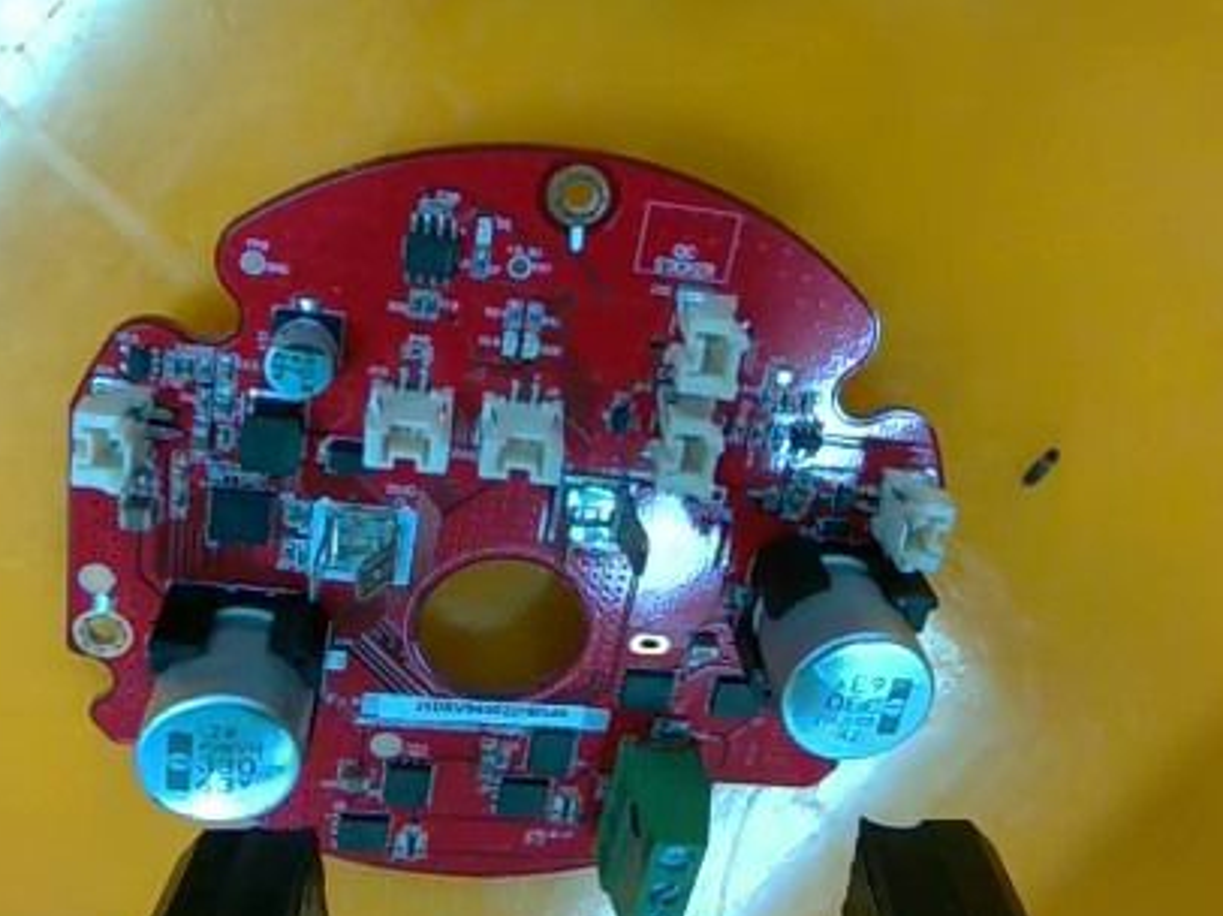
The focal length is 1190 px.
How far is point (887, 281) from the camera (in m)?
0.14
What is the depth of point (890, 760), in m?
0.15
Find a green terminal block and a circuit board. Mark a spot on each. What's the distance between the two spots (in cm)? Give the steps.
Green terminal block: at (658, 818), depth ≈ 12.9 cm
Circuit board: at (628, 387), depth ≈ 12.0 cm
Difference across the image ≈ 4.8 cm
Depth difference = 12.9 - 12.0 = 0.9 cm
Total distance = √(difference across the image² + depth difference²) = √(4.8² + 0.9²) = 4.9 cm
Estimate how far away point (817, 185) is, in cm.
13.1
